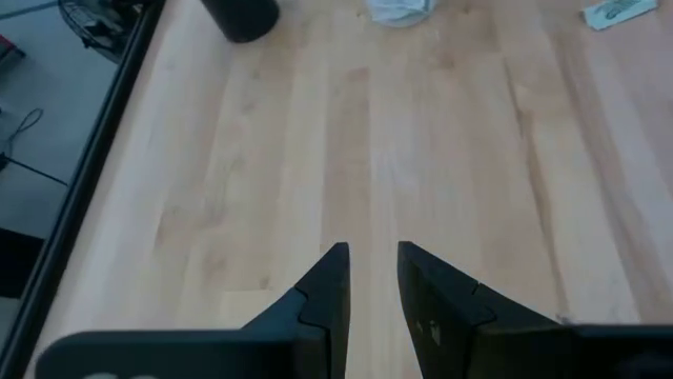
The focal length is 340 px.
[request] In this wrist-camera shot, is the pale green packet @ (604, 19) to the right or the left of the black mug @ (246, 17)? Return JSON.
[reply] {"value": "right"}
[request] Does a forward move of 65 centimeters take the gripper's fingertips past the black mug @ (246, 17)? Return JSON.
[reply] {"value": true}
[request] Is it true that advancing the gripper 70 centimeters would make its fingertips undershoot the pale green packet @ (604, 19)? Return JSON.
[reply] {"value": false}
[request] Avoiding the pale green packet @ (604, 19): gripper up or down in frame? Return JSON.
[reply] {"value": "down"}
